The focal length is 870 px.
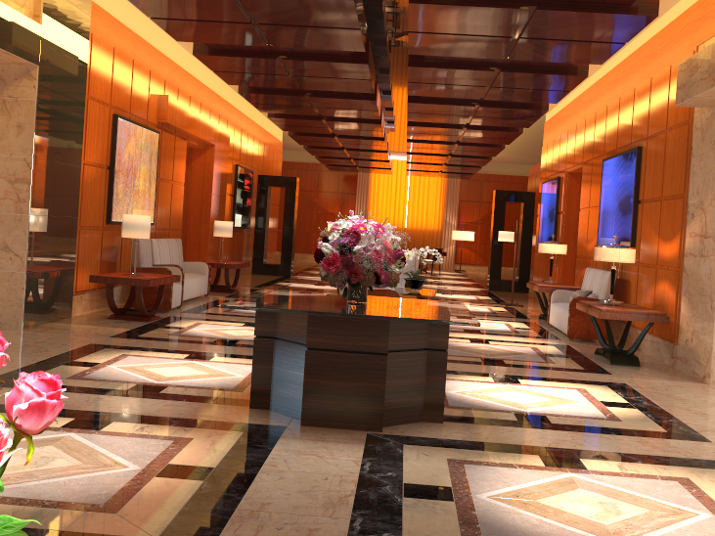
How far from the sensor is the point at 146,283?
32.9 ft

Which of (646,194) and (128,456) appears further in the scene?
(646,194)

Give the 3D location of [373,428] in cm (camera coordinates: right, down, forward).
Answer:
(10, 101, 549)

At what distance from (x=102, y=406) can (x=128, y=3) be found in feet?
25.4

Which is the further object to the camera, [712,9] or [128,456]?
[712,9]

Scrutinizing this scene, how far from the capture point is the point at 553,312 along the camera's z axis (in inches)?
497

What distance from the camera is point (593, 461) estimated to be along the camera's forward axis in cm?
511

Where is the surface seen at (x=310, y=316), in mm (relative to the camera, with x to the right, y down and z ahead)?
(-296, 305, 5484)

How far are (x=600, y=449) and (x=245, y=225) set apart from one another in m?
16.3

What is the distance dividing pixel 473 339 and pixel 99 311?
15.7 ft

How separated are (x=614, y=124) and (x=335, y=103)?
433 centimetres

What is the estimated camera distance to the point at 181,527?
3567 mm

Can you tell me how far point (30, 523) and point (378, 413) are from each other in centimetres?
245

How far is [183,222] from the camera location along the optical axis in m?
16.8

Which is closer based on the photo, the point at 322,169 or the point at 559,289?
the point at 559,289

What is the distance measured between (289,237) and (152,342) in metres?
13.0

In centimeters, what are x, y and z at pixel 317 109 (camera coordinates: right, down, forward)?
(-69, -275, 1490)

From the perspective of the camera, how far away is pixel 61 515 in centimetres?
361

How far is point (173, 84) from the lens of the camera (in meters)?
14.2

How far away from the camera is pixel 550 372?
8.52 meters

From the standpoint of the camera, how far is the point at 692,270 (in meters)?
9.05

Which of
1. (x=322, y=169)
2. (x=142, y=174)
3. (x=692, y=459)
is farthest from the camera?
(x=322, y=169)

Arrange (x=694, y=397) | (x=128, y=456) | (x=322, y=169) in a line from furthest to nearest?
1. (x=322, y=169)
2. (x=694, y=397)
3. (x=128, y=456)
